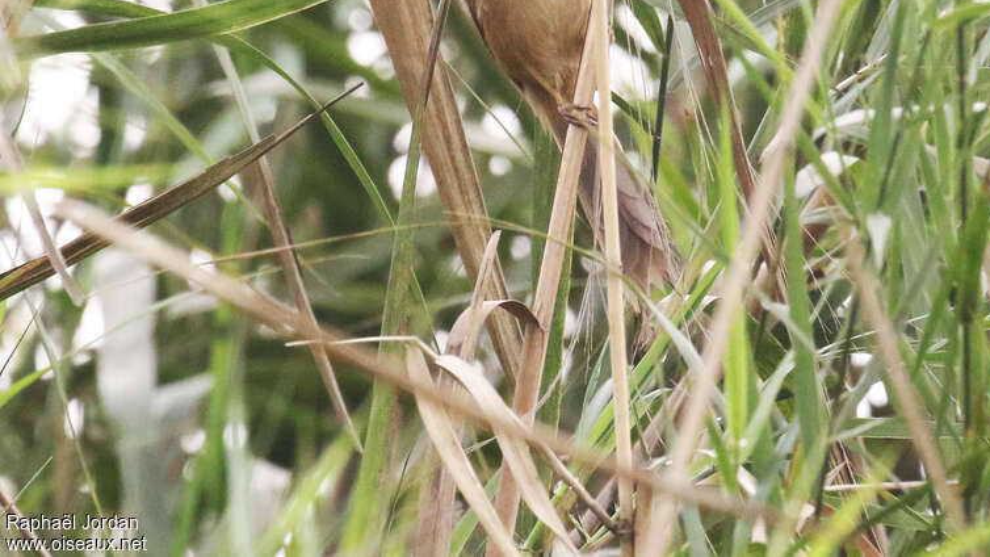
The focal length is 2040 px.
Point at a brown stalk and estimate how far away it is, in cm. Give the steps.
Location: (380, 364)
Edge pixels: (57, 213), (772, 519)
Size in the image = sqrt((772 - 57)^2 + (519 - 213)^2) = 778 px
True size: about 25.0 cm
Depth = focal length * true size / size in the image = 2040 * 25.0 / 778 = 65.6 cm
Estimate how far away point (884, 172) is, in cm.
70.7
